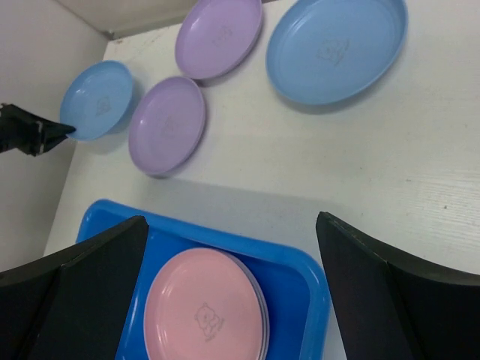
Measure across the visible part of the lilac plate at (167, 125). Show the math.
Physical span ≈ 19.9 cm
Opposite edges: (141, 170), (193, 81)
Span in the image = sqrt((193 - 141)^2 + (170 - 81)^2) = 103 px
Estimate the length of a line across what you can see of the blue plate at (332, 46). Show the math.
Physical span ≈ 19.1 cm
Opposite edges: (267, 52), (398, 52)
Span in the image = 398 - 267 = 131 px
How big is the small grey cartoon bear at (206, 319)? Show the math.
Physical span ≈ 3.5 cm
Opposite edges: (197, 311), (215, 328)
Span in the image = sqrt((215 - 197)^2 + (328 - 311)^2) = 25 px
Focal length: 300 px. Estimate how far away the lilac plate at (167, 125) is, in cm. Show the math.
Distance from the camera = focal length * physical span / span in the image = 300 * 19.9 / 103 = 58.0 cm
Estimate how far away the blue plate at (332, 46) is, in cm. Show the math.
Distance from the camera = focal length * physical span / span in the image = 300 * 19.1 / 131 = 43.7 cm
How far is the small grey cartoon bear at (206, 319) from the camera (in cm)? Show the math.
Distance from the camera = focal length * physical span / span in the image = 300 * 3.5 / 25 = 42.0 cm
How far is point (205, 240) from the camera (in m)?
0.327
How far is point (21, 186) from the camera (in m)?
0.753
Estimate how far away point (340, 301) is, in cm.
11.5
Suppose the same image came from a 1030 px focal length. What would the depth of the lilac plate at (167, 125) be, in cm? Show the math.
Distance from the camera = focal length * physical span / span in the image = 1030 * 19.9 / 103 = 199.0 cm
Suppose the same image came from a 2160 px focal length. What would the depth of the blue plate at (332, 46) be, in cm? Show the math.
Distance from the camera = focal length * physical span / span in the image = 2160 * 19.1 / 131 = 314.9 cm
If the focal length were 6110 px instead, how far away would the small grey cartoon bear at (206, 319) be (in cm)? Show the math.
Distance from the camera = focal length * physical span / span in the image = 6110 * 3.5 / 25 = 855.4 cm
